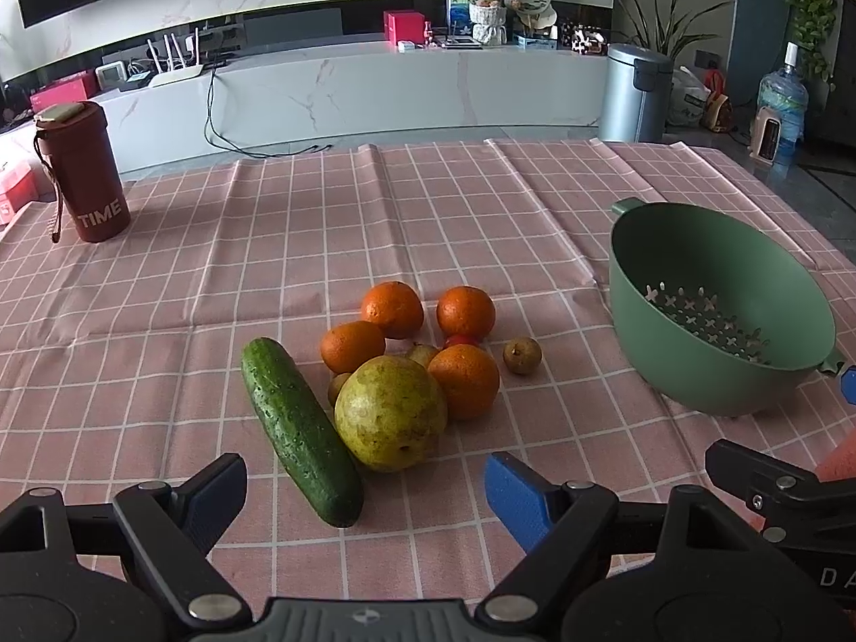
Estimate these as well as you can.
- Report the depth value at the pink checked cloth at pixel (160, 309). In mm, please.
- Roughly 428 mm.
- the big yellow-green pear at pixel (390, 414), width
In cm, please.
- It measures about 6 cm.
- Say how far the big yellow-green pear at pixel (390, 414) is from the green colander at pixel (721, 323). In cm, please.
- Close to 33 cm.
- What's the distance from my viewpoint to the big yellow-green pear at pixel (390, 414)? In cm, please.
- Close to 26 cm.
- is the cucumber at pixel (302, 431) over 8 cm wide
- nope
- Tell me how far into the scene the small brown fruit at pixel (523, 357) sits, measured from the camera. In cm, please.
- I'd say 34 cm.
